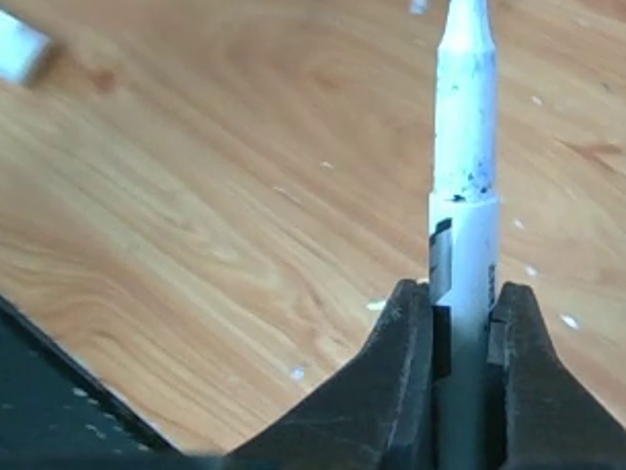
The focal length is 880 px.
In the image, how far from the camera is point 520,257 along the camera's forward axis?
13.91 inches

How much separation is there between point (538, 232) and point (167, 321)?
0.579ft

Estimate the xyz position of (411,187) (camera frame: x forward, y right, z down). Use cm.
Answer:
(38.4, 4.4, -2.1)

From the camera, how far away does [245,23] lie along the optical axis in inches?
17.69

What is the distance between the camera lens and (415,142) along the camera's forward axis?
38.9 centimetres

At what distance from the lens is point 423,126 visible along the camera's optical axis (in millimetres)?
389

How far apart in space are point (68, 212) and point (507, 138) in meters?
0.226

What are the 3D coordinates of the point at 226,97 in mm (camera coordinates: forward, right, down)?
(443, -39, -67)

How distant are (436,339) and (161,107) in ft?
1.193

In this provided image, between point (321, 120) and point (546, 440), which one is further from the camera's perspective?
point (321, 120)

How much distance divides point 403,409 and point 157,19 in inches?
16.38

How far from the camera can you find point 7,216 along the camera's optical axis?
0.488m

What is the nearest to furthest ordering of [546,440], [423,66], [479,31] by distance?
[546,440] → [479,31] → [423,66]

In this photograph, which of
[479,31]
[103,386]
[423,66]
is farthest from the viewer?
[103,386]

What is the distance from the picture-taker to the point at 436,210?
12.1 cm

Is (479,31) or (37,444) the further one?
(37,444)

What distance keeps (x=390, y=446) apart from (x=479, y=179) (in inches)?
1.85

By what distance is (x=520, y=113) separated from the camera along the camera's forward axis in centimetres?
36.9

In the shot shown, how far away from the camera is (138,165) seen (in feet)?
1.501

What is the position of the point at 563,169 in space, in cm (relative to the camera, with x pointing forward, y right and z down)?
(35.3, 10.3, -2.7)

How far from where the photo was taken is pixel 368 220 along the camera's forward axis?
391 millimetres

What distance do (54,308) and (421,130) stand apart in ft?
0.652

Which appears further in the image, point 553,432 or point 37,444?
point 37,444
